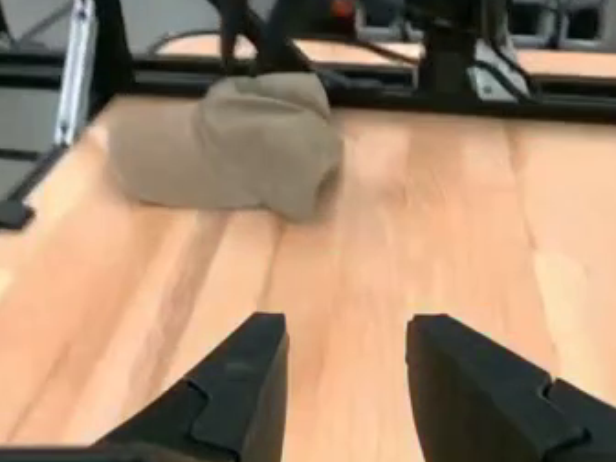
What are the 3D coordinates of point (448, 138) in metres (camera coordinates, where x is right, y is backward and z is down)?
(0.136, -0.582, -0.090)

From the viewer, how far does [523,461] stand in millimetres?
65

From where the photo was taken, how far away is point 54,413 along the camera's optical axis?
0.342 meters

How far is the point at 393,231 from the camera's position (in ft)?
1.544

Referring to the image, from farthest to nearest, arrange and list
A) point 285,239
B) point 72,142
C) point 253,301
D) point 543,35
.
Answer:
point 543,35
point 72,142
point 285,239
point 253,301

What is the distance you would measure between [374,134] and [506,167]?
0.424ft

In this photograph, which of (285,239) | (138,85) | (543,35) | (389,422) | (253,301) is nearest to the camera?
(389,422)

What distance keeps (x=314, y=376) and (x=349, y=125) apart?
12.34 inches

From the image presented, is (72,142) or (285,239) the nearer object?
(285,239)

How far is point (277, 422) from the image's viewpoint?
0.089 metres

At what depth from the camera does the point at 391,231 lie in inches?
18.53

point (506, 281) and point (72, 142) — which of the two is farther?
point (72, 142)

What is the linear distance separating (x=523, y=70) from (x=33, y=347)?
20.77 inches

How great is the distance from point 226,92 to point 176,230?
134 mm

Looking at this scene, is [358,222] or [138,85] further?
[138,85]

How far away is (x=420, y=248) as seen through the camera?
454 millimetres

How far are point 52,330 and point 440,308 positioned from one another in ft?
0.859

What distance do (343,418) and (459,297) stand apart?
0.127 metres

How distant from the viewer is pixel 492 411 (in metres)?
0.072

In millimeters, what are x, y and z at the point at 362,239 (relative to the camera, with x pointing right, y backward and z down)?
(42, -465, 6)

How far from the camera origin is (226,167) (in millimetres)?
487

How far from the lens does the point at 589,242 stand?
45.8 cm

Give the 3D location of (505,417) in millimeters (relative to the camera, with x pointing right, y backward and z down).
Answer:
(22, -68, 21)
